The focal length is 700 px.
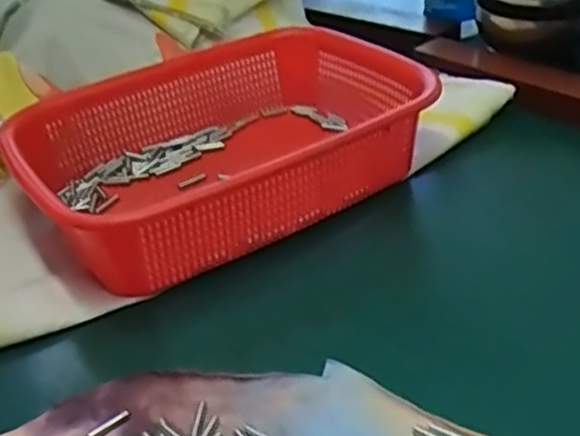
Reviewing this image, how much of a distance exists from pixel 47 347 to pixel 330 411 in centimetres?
18.7

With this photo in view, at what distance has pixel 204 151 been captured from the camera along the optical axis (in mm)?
567

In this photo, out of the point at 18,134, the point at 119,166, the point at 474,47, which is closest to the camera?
the point at 18,134

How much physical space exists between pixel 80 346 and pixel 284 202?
15.6 cm

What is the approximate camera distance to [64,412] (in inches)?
14.41

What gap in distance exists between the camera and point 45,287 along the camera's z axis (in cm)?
44.4

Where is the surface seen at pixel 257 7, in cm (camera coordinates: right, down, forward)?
(-3.3, -20.7, 68.9)

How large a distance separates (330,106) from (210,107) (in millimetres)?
107

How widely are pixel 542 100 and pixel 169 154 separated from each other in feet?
0.990

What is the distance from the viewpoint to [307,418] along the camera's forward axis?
346 millimetres

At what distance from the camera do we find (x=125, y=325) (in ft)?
1.433

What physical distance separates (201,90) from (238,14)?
13.6cm

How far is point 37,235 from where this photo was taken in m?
0.514

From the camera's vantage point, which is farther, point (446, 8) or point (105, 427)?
point (446, 8)

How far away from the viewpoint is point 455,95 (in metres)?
0.566

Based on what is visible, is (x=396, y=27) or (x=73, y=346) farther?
(x=396, y=27)

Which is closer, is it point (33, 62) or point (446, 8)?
point (33, 62)

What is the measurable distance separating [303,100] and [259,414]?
0.339 metres

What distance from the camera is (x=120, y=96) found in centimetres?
56.1

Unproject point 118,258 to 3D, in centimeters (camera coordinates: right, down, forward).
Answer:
(-10.0, 2.4, 40.5)

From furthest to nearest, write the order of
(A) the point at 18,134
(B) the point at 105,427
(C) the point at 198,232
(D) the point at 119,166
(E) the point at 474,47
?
1. (E) the point at 474,47
2. (D) the point at 119,166
3. (A) the point at 18,134
4. (C) the point at 198,232
5. (B) the point at 105,427

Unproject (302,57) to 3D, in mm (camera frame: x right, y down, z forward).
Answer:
(11, -137, 598)

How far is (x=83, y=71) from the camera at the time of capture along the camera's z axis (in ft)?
2.228
